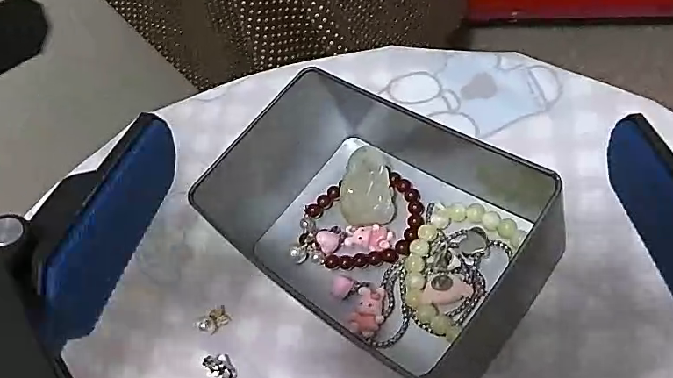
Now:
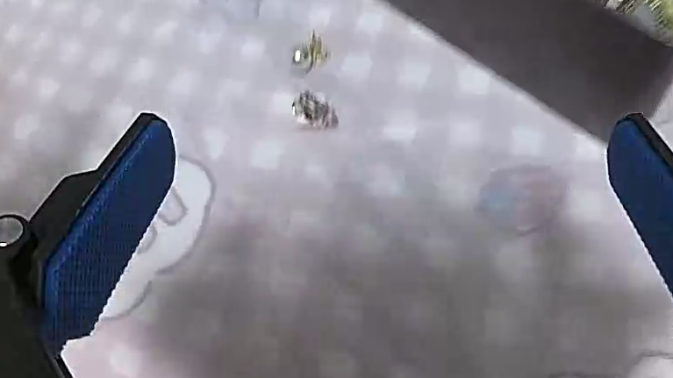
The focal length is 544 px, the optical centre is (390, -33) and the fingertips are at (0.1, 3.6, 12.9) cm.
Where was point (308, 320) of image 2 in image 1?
out of view
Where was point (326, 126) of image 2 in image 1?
out of view
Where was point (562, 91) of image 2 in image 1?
[403, 353]
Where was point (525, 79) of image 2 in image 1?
[371, 342]
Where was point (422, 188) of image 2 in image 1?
out of view
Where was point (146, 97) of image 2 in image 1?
[107, 348]
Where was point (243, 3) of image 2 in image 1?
[169, 272]
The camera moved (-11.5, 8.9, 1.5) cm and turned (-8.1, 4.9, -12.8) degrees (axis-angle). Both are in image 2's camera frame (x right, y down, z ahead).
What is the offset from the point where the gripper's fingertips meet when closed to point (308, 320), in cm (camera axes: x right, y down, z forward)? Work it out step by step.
Same point in image 1: out of view, so can't triangulate
Depth ≈ 15.1 cm
Right of the camera ≈ -2.7 cm
Down from the camera ≈ 11.7 cm
From the fingertips = (right, down, depth) - fingertips = (-2.7, 11.7, 15.1) - (0.1, 3.6, 12.9) = (-2.8, 8.1, 2.2) cm
If I closed now, would that point be between the fingertips? no
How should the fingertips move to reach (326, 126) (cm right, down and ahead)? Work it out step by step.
Same point in image 1: out of view, so can't triangulate
Depth ≈ 20.6 cm
Right of the camera ≈ -2.5 cm
Down from the camera ≈ 6.2 cm
From the fingertips = (right, down, depth) - fingertips = (-2.5, 6.2, 20.6) - (0.1, 3.6, 12.9) = (-2.6, 2.6, 7.7) cm
If I closed now, would that point be between the fingertips? no
